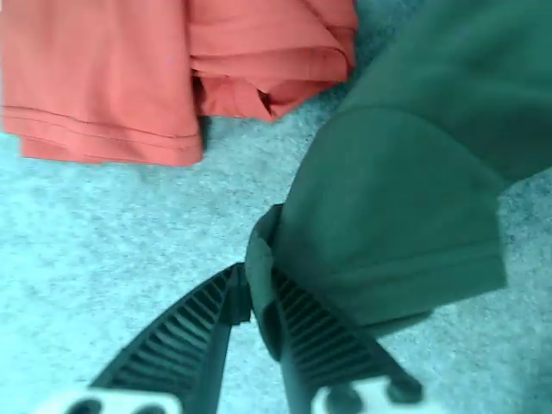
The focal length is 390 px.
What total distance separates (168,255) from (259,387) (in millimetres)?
106

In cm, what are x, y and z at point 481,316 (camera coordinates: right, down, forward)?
(11.6, 6.1, 21.8)

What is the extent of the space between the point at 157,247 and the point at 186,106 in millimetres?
102

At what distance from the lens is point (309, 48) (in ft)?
0.580

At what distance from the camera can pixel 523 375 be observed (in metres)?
0.218

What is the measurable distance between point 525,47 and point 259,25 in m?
0.113

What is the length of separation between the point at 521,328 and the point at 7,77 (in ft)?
1.108

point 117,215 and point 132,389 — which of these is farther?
point 117,215

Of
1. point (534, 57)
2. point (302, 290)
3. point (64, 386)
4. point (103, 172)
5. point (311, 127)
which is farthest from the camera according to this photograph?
point (64, 386)

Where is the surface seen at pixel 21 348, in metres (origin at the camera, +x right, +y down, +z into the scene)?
(-0.195, 0.108, 0.300)

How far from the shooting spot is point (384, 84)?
0.551 ft

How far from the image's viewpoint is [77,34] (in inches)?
8.06

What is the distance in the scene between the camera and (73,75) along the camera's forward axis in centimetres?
21.1

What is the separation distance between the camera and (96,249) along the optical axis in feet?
0.879

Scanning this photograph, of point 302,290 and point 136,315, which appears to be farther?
point 136,315

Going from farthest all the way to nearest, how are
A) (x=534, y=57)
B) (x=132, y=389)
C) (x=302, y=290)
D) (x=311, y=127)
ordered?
(x=311, y=127)
(x=534, y=57)
(x=302, y=290)
(x=132, y=389)

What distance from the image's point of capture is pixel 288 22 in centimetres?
17.0

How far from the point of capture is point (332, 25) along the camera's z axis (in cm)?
17.5

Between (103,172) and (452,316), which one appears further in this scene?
(103,172)

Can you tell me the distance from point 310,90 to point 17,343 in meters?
0.289

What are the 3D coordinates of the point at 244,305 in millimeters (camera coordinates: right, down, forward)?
(-9, 30, 122)

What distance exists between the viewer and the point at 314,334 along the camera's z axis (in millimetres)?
96
